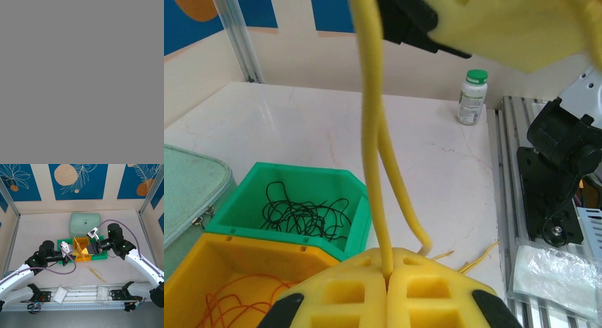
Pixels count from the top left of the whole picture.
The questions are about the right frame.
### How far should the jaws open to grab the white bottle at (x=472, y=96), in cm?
roughly 5 cm

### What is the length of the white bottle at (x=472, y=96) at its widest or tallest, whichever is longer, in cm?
It measures roughly 12 cm.

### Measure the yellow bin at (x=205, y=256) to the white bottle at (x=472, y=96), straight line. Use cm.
I'd say 51 cm.

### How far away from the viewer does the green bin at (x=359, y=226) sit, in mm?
351 mm from the camera.

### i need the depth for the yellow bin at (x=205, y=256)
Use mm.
296 mm, roughly.

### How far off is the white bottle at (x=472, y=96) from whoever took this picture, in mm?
I'd say 537 mm.

